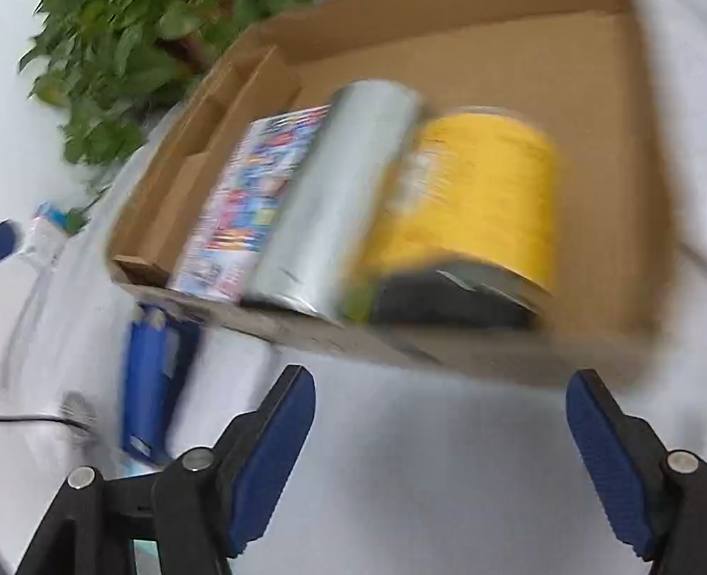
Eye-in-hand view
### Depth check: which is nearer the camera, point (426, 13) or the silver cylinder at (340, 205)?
silver cylinder at (340, 205)

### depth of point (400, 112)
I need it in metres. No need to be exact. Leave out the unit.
0.26

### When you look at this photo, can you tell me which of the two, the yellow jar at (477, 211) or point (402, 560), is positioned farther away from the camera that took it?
point (402, 560)

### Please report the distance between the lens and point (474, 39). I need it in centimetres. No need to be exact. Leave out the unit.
37

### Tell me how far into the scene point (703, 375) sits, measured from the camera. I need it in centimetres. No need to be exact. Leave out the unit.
16

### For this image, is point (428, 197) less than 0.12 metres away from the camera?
nope

